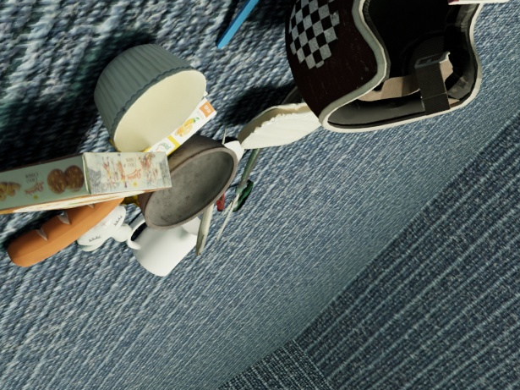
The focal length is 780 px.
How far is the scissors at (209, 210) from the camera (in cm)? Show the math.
Edges: (226, 127), (196, 256)
Physical size across the line of sight ≈ 19.2 cm
Apparent size = √((226 − 196)² + (256 − 127)²) = 132 px
Depth = focal length × physical size / apparent size = 780 × 19.2 / 132 = 113.5 cm
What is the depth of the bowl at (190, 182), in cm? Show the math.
Edges: (146, 224), (228, 147)
Physical size across the line of sight ≈ 14.5 cm
Apparent size = √((228 − 146)² + (224 − 147)²) = 112 px
Depth = focal length × physical size / apparent size = 780 × 14.5 / 112 = 101.0 cm
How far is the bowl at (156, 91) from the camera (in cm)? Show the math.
Edges: (190, 65), (111, 144)
Physical size across the line of sight ≈ 11.4 cm
Apparent size = √((190 − 111)² + (144 − 65)²) = 112 px
Depth = focal length × physical size / apparent size = 780 × 11.4 / 112 = 79.4 cm
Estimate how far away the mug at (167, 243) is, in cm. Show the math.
Edges: (140, 265), (198, 216)
Physical size across the line of sight ≈ 11.4 cm
Apparent size = √((198 − 140)² + (265 − 216)²) = 76 px
Depth = focal length × physical size / apparent size = 780 × 11.4 / 76 = 117.0 cm
